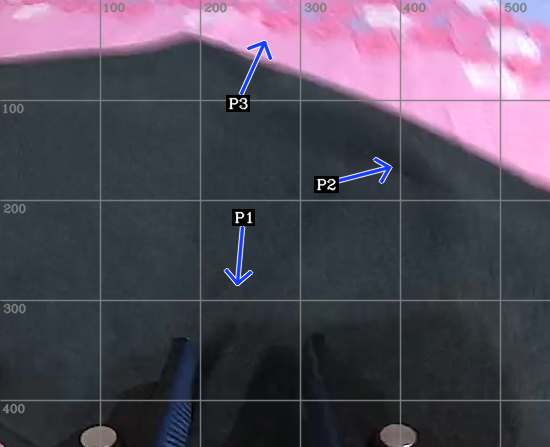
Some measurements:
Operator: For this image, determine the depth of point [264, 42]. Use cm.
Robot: 27.9 cm
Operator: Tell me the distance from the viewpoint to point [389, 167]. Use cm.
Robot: 19.6 cm
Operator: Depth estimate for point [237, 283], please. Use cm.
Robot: 16.3 cm
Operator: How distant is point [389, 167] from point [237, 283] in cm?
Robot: 8.4 cm
